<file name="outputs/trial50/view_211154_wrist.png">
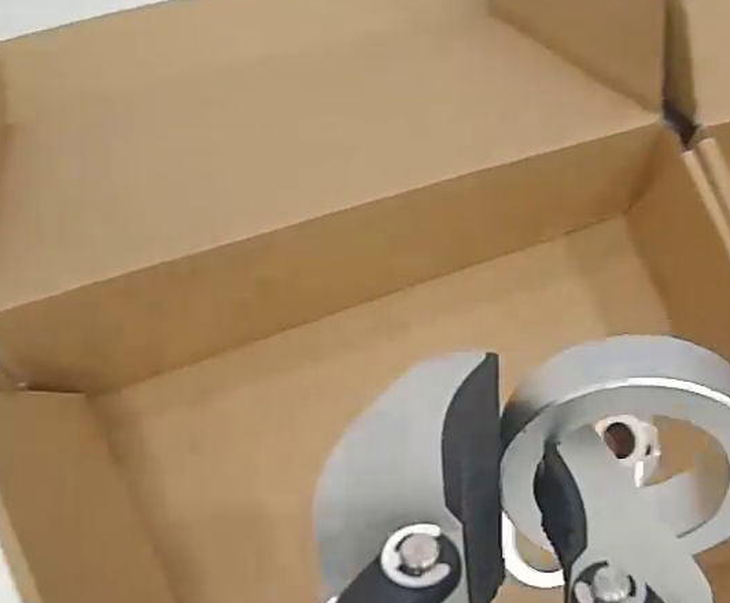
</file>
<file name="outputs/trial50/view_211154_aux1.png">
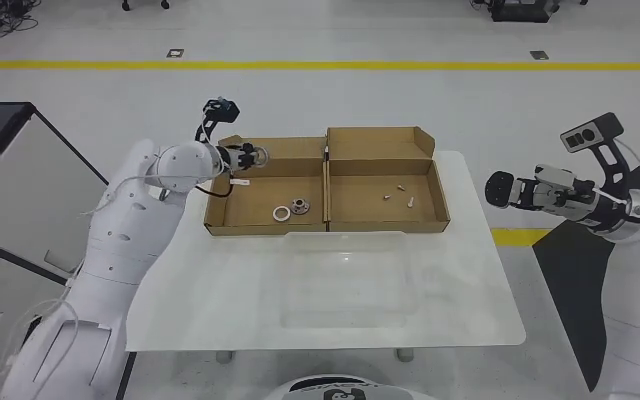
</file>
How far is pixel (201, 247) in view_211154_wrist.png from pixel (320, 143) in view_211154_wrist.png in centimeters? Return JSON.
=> {"result_cm": 8.6}
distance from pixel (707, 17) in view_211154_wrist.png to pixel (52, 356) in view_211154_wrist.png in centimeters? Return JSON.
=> {"result_cm": 38.4}
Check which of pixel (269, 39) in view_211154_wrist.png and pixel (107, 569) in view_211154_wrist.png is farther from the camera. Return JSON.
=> {"result": "pixel (269, 39) in view_211154_wrist.png"}
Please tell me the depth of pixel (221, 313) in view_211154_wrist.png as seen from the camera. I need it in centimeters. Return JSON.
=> {"result_cm": 31.8}
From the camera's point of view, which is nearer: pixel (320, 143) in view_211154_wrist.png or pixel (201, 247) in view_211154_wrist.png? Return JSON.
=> {"result": "pixel (201, 247) in view_211154_wrist.png"}
